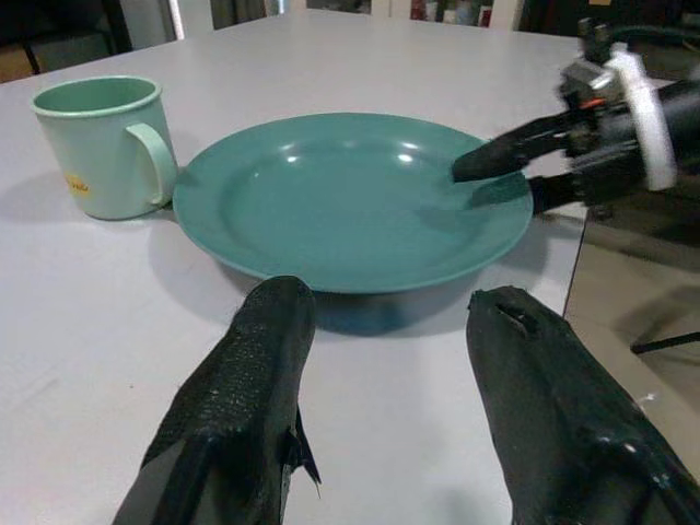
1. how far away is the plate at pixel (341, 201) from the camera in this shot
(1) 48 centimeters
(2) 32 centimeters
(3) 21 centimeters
(2)
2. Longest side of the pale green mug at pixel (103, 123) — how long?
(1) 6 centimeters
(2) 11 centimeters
(2)
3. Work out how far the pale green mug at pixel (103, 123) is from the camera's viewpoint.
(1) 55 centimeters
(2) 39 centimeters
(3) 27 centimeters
(3)
